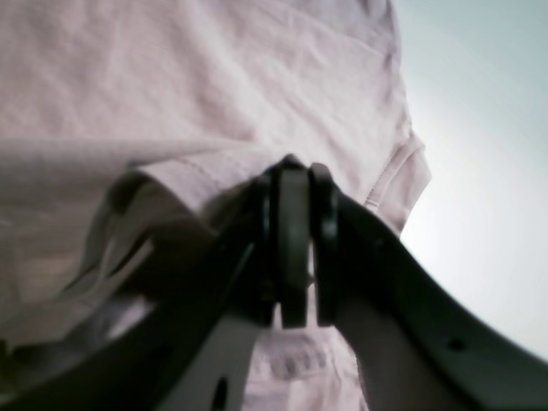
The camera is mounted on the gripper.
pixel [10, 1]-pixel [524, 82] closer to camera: pixel [10, 1]
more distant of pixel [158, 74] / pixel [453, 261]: pixel [453, 261]
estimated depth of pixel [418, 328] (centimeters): 5.9
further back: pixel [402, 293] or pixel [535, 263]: pixel [535, 263]
